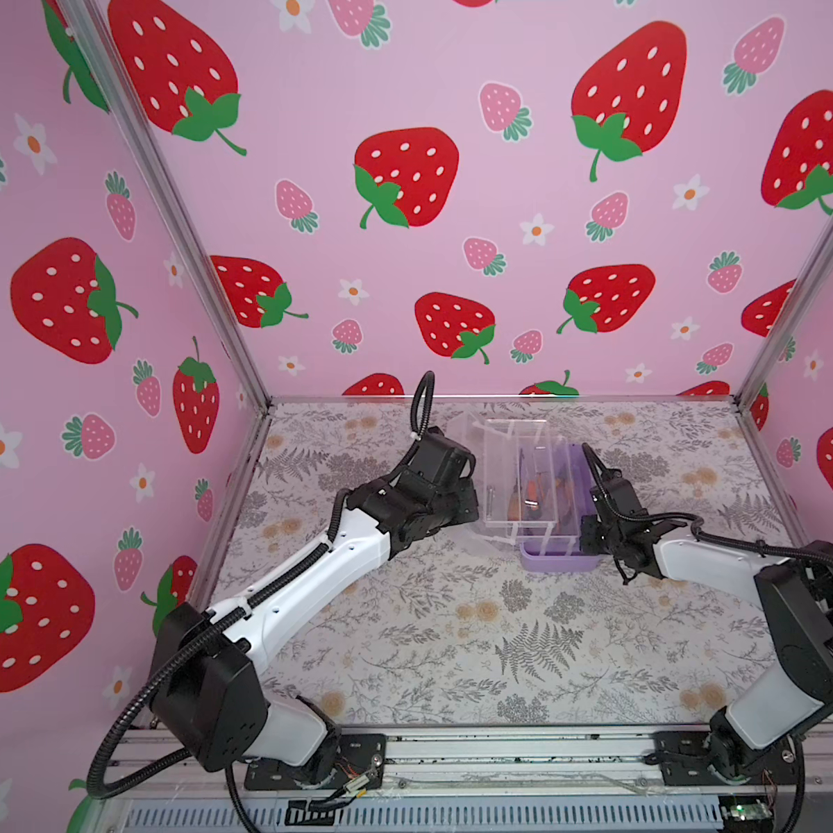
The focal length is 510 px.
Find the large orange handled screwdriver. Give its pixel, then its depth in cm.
(533, 510), 91.2 cm
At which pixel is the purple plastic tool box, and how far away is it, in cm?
(553, 472), 91.2 cm
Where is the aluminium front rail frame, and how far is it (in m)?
(505, 770), 0.752 m
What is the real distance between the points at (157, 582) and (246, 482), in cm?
28.3
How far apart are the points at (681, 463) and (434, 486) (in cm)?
72.3
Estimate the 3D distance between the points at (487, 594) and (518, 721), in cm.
21.4
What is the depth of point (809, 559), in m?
0.53
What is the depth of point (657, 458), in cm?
112.8
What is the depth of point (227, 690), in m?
0.40
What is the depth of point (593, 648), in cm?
86.7
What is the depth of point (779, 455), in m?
1.15
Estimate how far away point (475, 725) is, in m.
0.79
